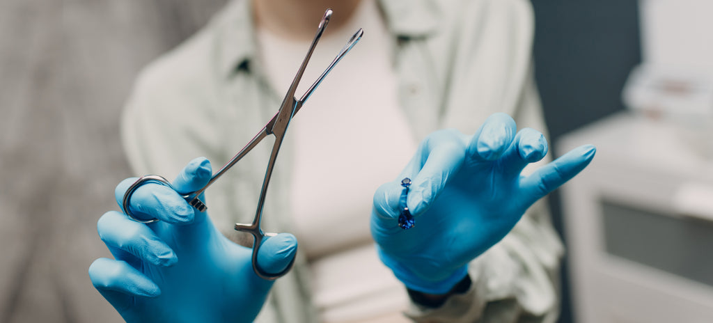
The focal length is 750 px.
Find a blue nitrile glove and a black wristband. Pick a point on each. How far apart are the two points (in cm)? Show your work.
Blue nitrile glove: at (465, 199), depth ≈ 44.5 cm
Black wristband: at (439, 298), depth ≈ 50.0 cm
Difference across the image ≈ 6.9 cm
Depth difference = 50.0 − 44.5 = 5.5 cm
Straight-line distance = √(difference across the image² + depth difference²) = √(6.9² + 5.5²) = 8.8 cm
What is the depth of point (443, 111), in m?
0.647
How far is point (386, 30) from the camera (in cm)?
65.9
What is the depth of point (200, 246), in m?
0.456
